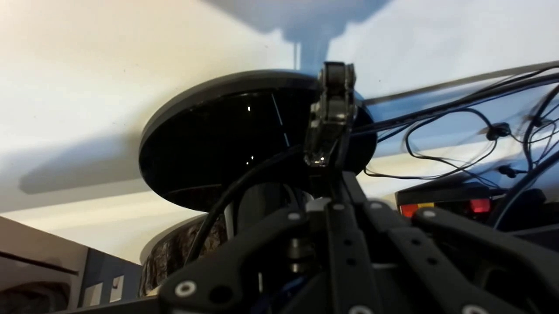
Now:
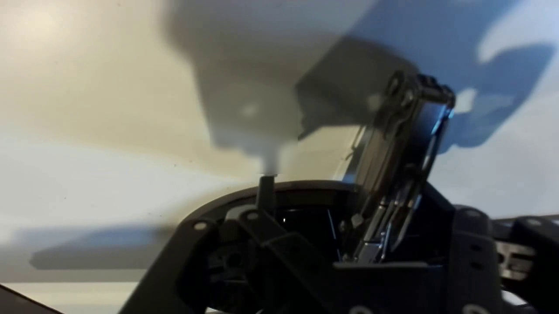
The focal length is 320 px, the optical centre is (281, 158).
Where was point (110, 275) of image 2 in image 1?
[95, 191]
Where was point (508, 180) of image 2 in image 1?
[410, 51]
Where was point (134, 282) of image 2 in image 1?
[118, 196]
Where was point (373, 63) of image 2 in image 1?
out of view
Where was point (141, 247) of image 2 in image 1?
[115, 158]
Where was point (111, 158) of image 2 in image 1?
[65, 69]
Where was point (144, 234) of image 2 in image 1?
[115, 145]
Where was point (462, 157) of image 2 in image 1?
[367, 33]
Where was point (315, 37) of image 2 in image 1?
out of view
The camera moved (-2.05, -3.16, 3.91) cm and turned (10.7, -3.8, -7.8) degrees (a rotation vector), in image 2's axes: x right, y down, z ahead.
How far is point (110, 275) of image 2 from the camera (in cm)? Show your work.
Match in image 1: (95, 191)
Lens distortion: small
Corrected for the turn = (95, 191) rotated by (-10.7, 3.8, 7.8) degrees = (111, 226)
Disparity in y = 226 − 275 = -49 px
Pixels from centre = 226 − 158 = 68 px
Depth = (focal length × move down − pixels from centre × move ahead) ÷ disparity = (320 × (-3.16) − 68 × 3.91) ÷ (-49) = (-1011.2 − 265.88) ÷ (-49) = -1277.08 ÷ (-49) = 26.1 cm
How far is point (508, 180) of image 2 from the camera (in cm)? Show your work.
Match in image 1: (410, 51)
Lens distortion: small
Corrected for the turn = (410, 51) rotated by (-10.7, 3.8, 7.8) degrees = (439, 131)
Disparity in x = 439 − 508 = -69 px
Pixels from centre = 439 − 281 = 158 px
Depth = (focal length × move right − pixels from centre × move ahead) ÷ disparity = (320 × (-2.05) − 158 × 3.91) ÷ (-69) = (-656 − 617.78) ÷ (-69) = -1273.78 ÷ (-69) = 18.5 cm
